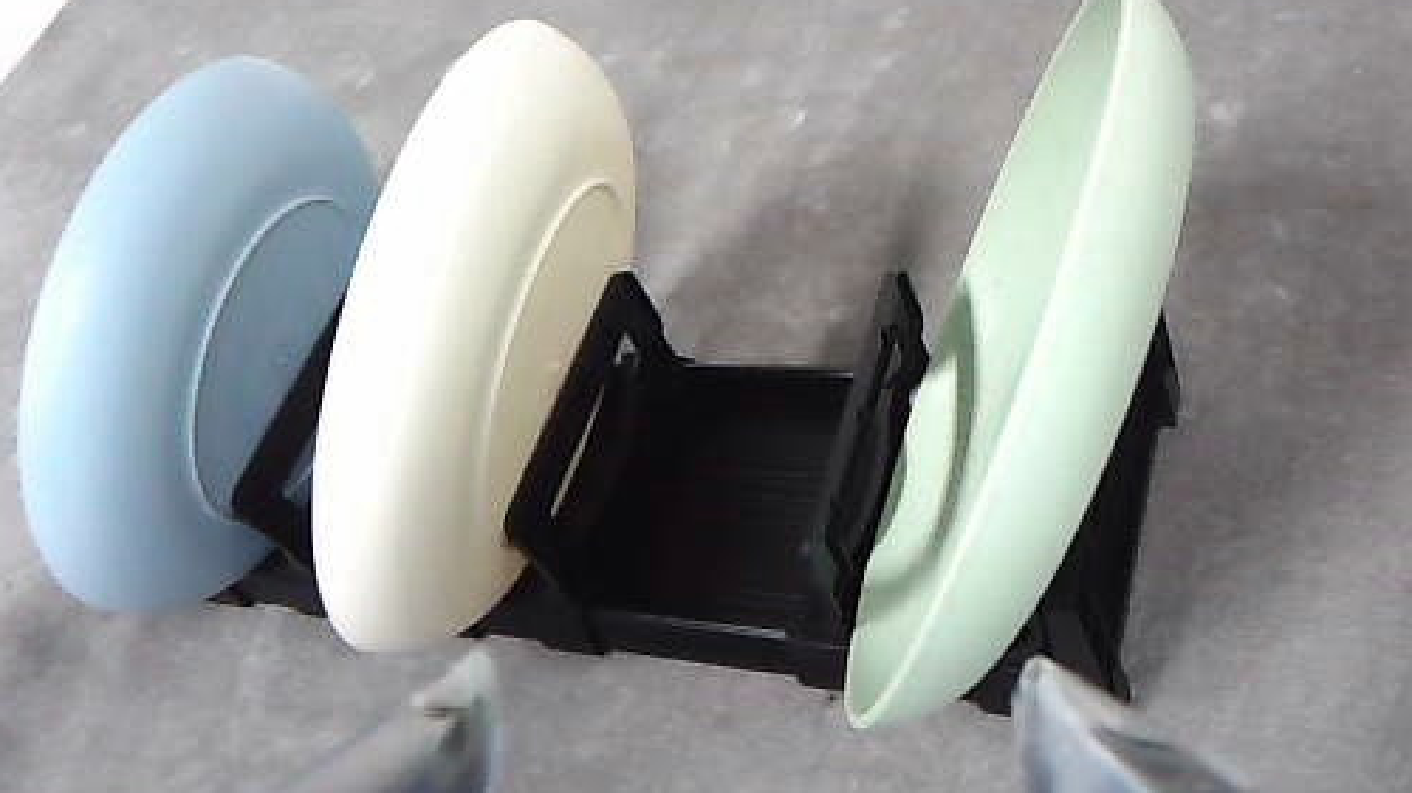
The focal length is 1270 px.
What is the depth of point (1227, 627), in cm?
36.3
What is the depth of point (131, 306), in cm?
38.3
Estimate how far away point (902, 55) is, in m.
0.556
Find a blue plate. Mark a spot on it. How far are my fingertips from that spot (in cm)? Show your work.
Where the fingertips would meet: at (761, 698), depth ≈ 13.4 cm
Blue plate: at (196, 275), depth ≈ 39.9 cm
Forward = object depth − fingertip depth = 39.9 − 13.4 = 26.5 cm
Right of the fingertips ≈ -17.7 cm
Down from the fingertips ≈ -8.2 cm
Total distance = √(forward² + right² + down²) = √(26.5² + (-17.7)² + (-8.2)²) = 32.9 cm
